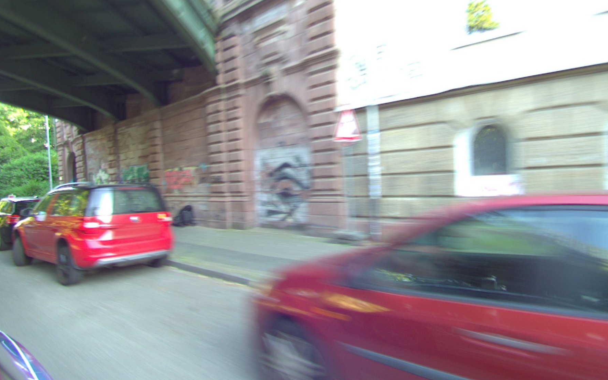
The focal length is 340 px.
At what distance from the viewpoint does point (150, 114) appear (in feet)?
43.8

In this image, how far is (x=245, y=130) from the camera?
10.2 meters

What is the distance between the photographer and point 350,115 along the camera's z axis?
716 cm

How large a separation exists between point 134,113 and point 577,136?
16.5 m

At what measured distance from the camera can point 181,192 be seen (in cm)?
1228

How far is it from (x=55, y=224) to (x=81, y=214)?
906 millimetres

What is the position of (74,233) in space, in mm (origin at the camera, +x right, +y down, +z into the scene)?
(-3587, 664, 5251)

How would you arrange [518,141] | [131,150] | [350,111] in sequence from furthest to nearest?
[131,150], [350,111], [518,141]

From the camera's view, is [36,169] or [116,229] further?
[36,169]

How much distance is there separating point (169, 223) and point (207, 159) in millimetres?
5213

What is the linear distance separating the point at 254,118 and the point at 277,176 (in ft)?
6.04

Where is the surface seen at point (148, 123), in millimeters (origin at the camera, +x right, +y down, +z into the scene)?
(-6214, -2608, 13513)

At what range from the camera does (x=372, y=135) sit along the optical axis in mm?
7455

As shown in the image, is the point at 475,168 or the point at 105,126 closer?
the point at 475,168

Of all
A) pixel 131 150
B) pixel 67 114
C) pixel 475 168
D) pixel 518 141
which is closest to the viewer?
pixel 518 141

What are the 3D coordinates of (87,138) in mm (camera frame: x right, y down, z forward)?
(-11825, -2711, 18298)

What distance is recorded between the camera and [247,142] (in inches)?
401

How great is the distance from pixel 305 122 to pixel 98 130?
15.8m

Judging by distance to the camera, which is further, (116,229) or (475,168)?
(475,168)

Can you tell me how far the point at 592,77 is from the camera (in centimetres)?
541

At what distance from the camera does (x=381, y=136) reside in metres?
7.40

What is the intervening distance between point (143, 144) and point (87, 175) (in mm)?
6955

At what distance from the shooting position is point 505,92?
239 inches
